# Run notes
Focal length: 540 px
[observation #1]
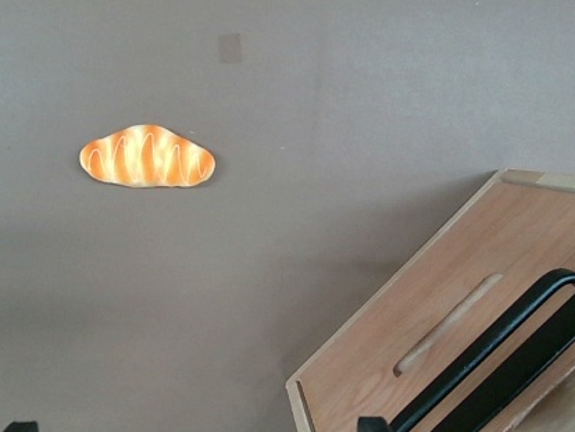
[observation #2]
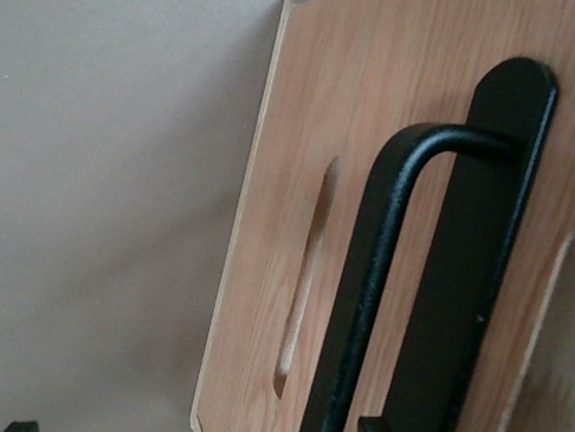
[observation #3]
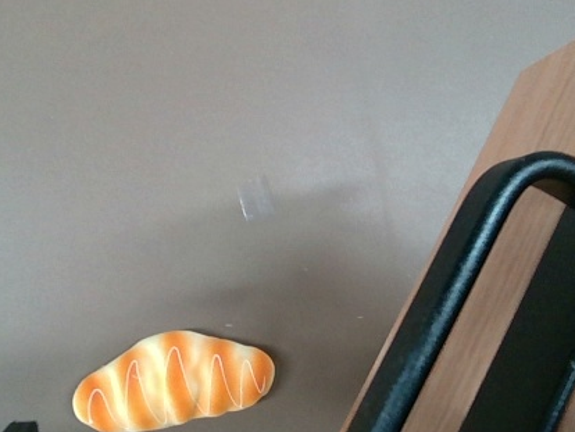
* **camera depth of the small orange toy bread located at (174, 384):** 0.35 m.
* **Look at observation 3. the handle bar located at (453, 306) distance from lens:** 0.12 m.
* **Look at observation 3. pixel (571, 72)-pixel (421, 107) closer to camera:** Pixel (571, 72).
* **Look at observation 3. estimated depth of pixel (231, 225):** 0.39 m.
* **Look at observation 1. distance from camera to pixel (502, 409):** 0.35 m.
